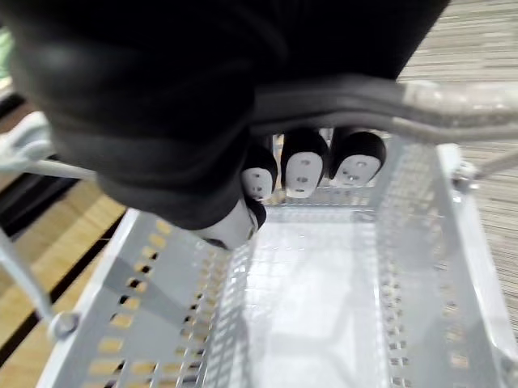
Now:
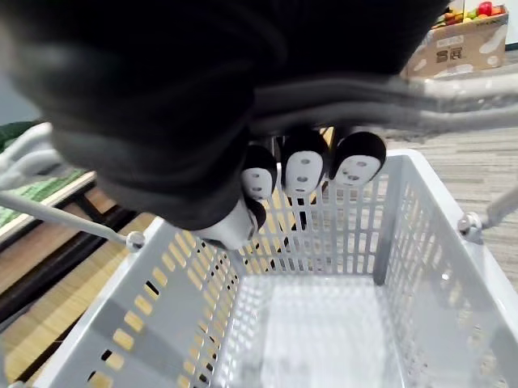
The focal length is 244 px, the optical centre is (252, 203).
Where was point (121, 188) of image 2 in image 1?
on the gripper
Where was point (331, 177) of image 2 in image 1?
on the gripper
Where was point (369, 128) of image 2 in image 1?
on the gripper
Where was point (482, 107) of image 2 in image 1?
moved
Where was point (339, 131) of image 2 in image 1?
on the gripper
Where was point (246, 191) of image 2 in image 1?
on the gripper
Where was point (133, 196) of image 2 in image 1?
on the gripper
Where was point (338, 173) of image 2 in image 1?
on the gripper
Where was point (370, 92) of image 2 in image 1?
on the gripper
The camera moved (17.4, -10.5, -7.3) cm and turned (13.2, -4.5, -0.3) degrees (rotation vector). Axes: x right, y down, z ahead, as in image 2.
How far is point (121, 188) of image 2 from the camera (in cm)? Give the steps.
Same point in image 1: it moves with the camera, so can't triangulate
Depth ≈ 6.6 cm
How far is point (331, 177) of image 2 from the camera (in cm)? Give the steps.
Same point in image 1: it moves with the camera, so can't triangulate
Depth ≈ 9.8 cm
